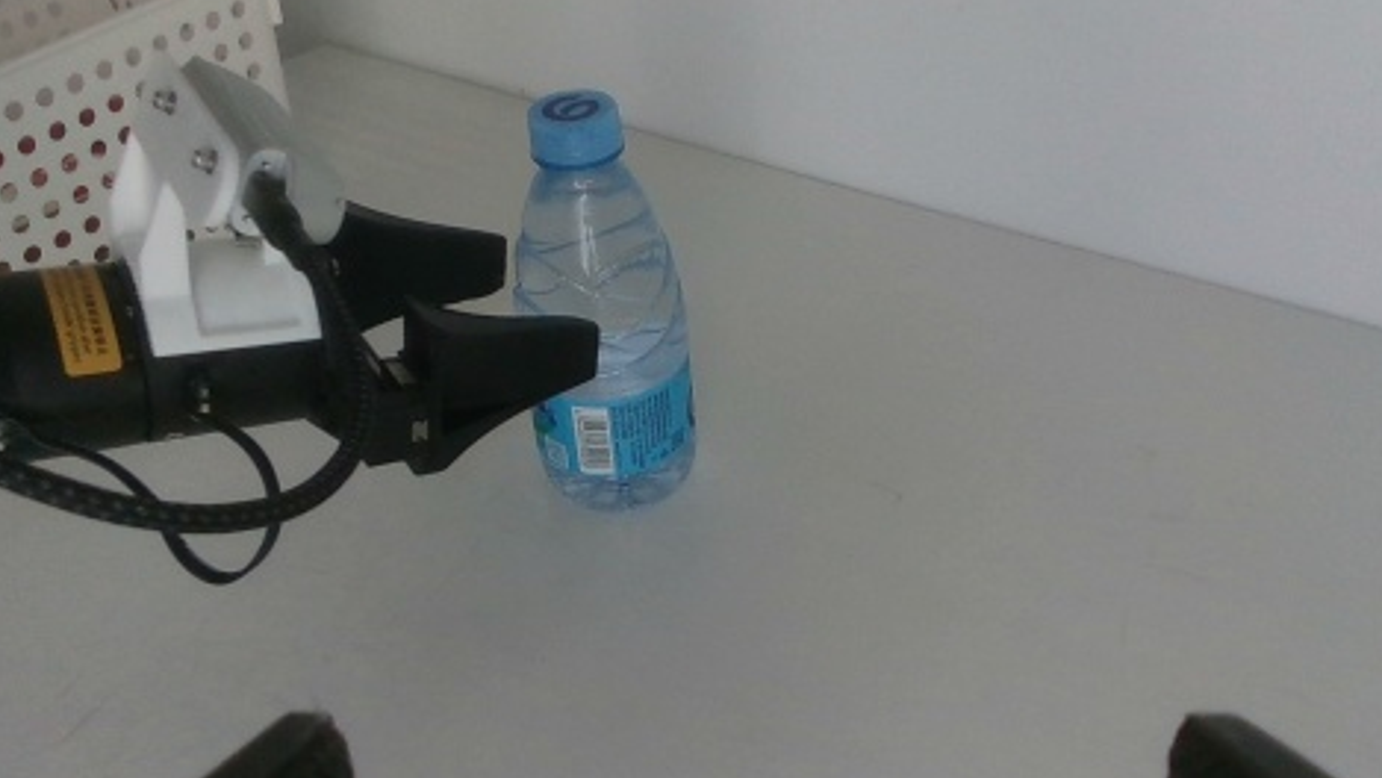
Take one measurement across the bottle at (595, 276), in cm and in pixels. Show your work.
Real size ≈ 16.5 cm
Edge pixels: (567, 91), (630, 505)
Size in the image = √((630 − 567)² + (505 − 91)²) = 419 px
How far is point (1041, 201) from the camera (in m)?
0.681
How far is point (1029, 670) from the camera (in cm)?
47.4
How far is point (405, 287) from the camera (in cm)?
48.2
